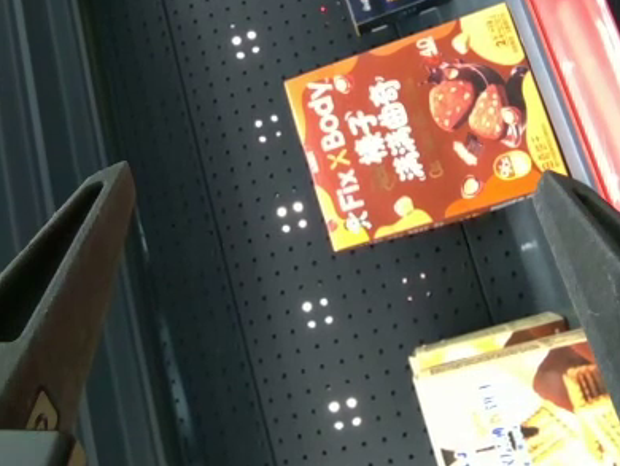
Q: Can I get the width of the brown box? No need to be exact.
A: I'd estimate 17 cm.
